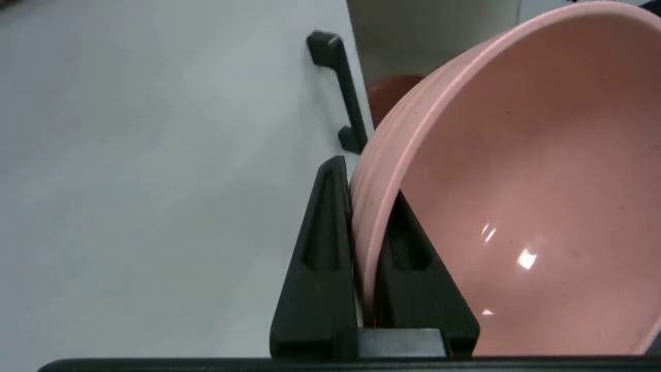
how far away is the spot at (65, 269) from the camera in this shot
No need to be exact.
Approx. 14 cm

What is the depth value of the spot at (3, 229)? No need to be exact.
Approx. 12 cm

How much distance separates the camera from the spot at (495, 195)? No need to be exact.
Approx. 15 cm

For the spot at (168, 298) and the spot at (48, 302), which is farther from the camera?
The spot at (168, 298)

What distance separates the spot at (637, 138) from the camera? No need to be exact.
Approx. 13 cm

